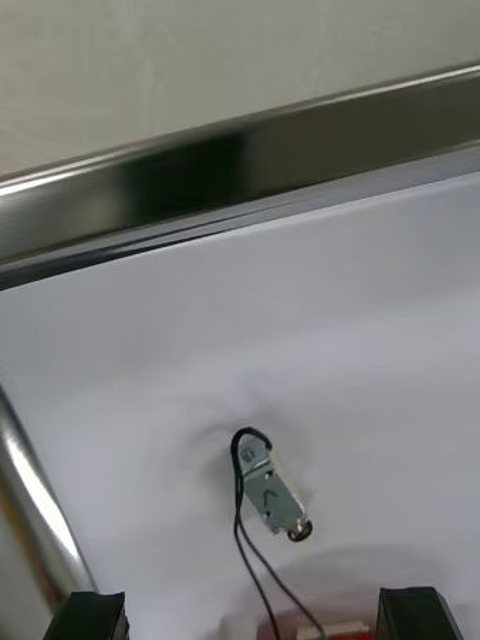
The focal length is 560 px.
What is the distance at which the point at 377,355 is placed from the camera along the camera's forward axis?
0.130 m

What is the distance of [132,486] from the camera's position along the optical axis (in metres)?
0.135

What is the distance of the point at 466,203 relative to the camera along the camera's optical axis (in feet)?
0.391

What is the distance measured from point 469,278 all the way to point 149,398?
0.078 m

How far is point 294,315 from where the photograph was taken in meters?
0.124

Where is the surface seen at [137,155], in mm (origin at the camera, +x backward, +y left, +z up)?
(-83, 15, 24)

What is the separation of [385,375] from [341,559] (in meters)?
0.058

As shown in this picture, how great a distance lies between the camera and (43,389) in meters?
0.124

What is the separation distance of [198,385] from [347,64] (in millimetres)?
73

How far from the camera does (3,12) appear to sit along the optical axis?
3.98 inches

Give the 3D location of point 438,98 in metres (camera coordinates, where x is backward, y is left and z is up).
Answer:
(-0.084, -0.030, 0.033)

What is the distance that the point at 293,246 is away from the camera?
4.66 inches

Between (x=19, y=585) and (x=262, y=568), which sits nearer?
(x=19, y=585)

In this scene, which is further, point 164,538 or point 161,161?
point 164,538

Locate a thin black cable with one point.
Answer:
(266, 579)

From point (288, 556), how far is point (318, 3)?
0.131 meters

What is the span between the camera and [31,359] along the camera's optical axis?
12.1cm

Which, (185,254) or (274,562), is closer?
(185,254)
